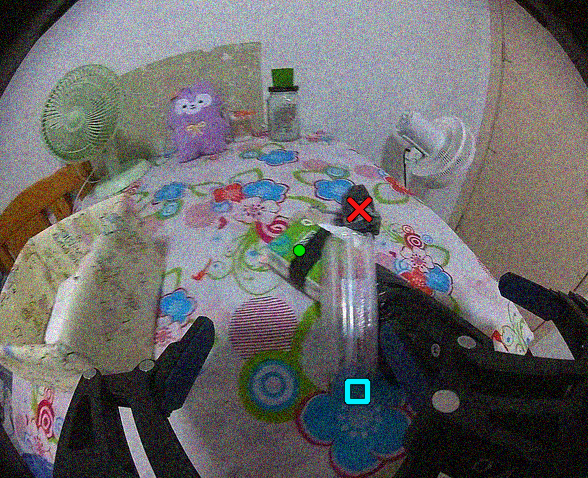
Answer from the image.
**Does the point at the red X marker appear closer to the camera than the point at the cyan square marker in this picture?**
No

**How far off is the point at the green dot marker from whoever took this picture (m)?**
0.192 m

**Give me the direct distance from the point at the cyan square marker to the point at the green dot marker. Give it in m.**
0.123 m

